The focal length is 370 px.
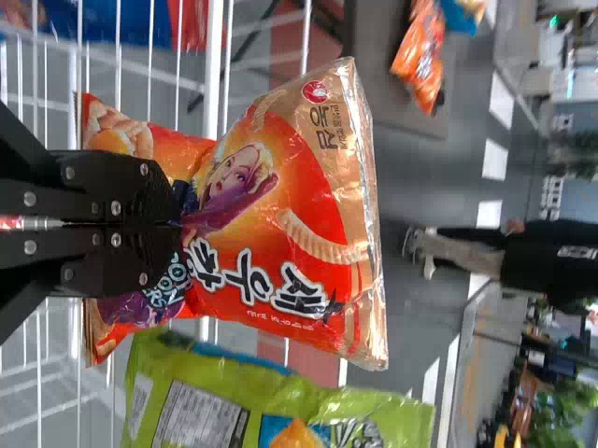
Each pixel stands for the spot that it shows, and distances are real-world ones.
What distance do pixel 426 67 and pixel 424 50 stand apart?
45mm

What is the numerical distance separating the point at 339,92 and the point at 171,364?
0.217 metres

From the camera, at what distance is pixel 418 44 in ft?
3.149

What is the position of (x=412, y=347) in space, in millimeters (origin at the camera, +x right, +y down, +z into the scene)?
(1099, 1270, 3688)

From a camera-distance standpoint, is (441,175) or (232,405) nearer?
(232,405)

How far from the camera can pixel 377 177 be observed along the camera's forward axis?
8.996 feet

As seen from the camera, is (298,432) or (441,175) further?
(441,175)

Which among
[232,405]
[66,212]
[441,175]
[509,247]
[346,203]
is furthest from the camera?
[441,175]

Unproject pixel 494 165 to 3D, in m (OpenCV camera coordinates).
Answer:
(2.946, -0.868, 5.632)

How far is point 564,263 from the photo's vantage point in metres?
2.432

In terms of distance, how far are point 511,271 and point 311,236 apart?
2.947 metres

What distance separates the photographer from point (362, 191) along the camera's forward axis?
0.173 metres

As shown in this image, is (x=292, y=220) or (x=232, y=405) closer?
(x=292, y=220)

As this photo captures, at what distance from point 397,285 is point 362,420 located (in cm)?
312.2

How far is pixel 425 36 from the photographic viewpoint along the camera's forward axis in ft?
3.260

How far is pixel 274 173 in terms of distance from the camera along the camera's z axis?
17.0cm

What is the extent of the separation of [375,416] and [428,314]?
4.039m

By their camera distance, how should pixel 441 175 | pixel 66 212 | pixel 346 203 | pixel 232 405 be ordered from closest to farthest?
1. pixel 66 212
2. pixel 346 203
3. pixel 232 405
4. pixel 441 175

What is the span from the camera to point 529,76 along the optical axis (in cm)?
602.4

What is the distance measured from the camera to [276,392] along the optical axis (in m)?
0.240

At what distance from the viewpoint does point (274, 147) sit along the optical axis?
17.1 centimetres

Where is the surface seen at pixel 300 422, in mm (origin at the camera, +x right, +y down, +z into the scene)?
(-2, 126, 229)

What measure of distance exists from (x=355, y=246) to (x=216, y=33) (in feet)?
0.760
